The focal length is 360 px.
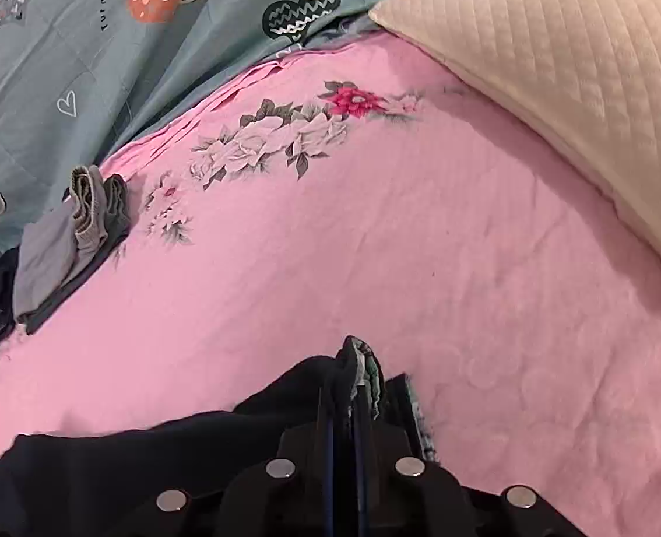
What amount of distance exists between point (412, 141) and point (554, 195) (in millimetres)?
138

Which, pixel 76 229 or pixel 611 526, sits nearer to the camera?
pixel 611 526

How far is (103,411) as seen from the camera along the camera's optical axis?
0.894ft

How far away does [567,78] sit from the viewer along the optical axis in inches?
8.55

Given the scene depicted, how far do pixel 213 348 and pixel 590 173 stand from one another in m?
0.31

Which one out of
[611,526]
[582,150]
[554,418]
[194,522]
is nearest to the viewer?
[194,522]

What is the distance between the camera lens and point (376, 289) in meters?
0.23

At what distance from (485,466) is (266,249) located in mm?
220

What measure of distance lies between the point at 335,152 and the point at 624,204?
0.827 feet

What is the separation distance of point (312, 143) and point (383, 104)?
0.09 meters

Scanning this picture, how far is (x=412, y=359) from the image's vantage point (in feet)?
0.62

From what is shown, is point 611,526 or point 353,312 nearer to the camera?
point 611,526

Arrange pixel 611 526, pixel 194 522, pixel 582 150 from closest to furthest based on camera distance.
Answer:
1. pixel 194 522
2. pixel 611 526
3. pixel 582 150

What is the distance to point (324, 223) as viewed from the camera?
0.916 feet

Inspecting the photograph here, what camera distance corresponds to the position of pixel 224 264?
0.964 ft

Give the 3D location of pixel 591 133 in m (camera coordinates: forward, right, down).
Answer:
(0.202, 0.191, -0.108)

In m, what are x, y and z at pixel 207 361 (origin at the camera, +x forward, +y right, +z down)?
(0.248, -0.092, 0.066)

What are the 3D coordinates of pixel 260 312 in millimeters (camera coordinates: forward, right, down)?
(249, -49, 31)

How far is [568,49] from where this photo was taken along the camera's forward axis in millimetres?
212

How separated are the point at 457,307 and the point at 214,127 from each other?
1.366ft

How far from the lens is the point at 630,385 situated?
0.416 ft

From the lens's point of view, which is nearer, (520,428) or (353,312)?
(520,428)

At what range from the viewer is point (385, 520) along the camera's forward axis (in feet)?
0.18
